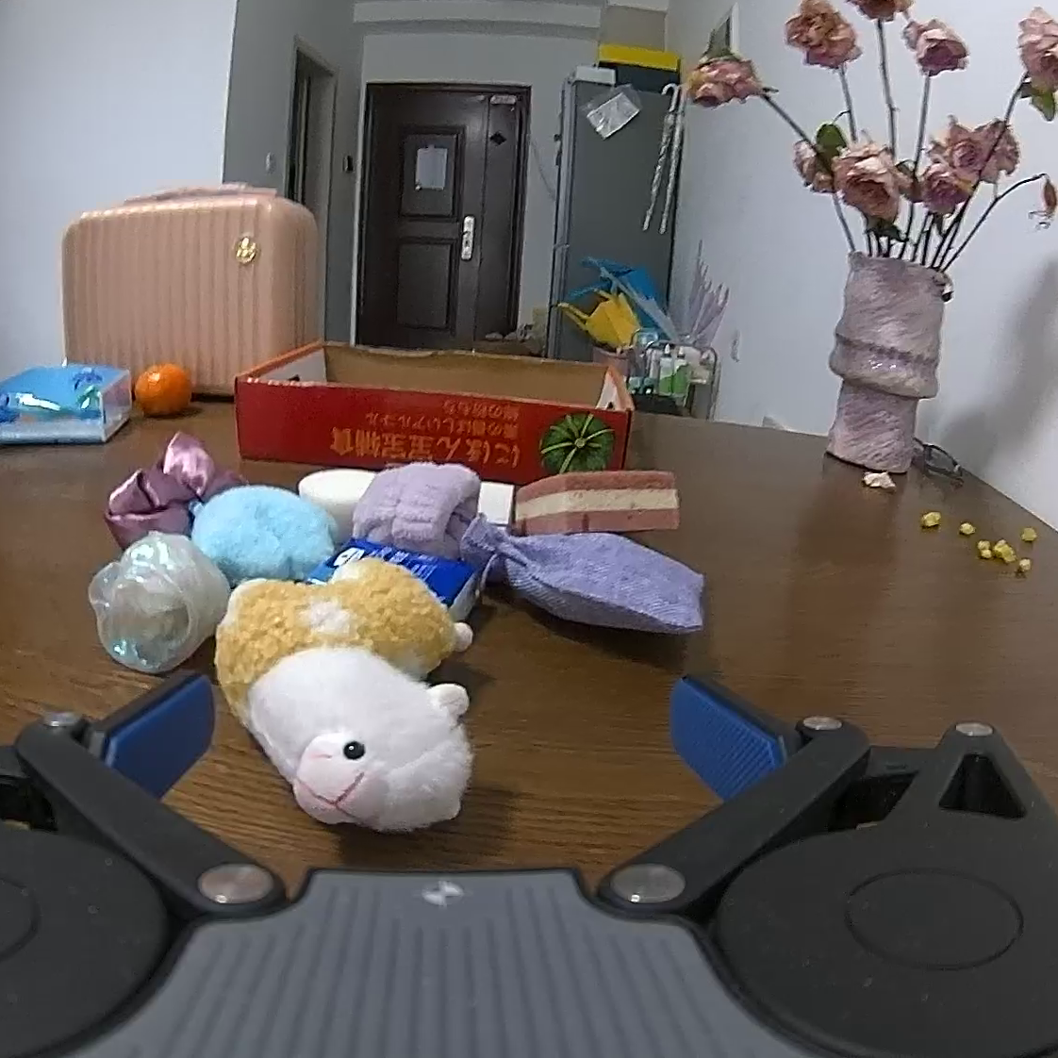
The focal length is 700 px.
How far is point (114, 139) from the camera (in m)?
2.616
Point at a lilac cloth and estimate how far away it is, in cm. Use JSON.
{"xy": [586, 579], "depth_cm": 33.0}
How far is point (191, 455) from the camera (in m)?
0.428
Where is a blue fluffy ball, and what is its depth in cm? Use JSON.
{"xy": [252, 532], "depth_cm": 37.3}
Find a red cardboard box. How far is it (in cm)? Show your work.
Pixel: (330, 405)
Edges: (235, 398), (628, 429)
Size in the image = √((628 − 235)² + (429 − 398)²) = 394 px
Physical size ≈ 32.2 cm
Distance from the camera = focal length × physical size ÷ size in the image = 700 × 32.2 ÷ 394 = 57.2 cm
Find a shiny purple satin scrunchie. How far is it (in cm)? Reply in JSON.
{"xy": [157, 498], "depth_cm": 38.0}
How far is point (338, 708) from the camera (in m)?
0.216
